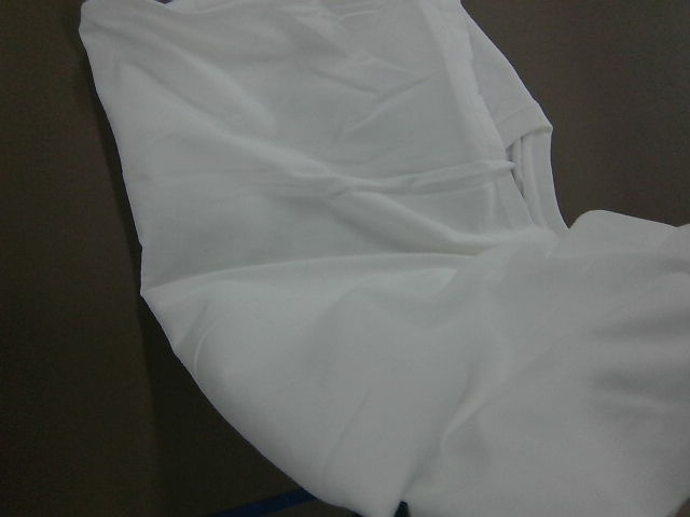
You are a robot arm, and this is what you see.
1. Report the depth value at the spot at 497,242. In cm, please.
The spot at 497,242 sits about 39.8 cm away.
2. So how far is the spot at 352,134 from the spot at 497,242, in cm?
About 14.5 cm, straight-line.
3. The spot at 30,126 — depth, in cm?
Roughly 35.2 cm from the viewpoint.
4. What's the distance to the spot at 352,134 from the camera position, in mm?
Its depth is about 401 mm.
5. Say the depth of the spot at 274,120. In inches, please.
It's 15.3 in away.
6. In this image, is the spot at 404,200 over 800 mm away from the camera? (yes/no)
no
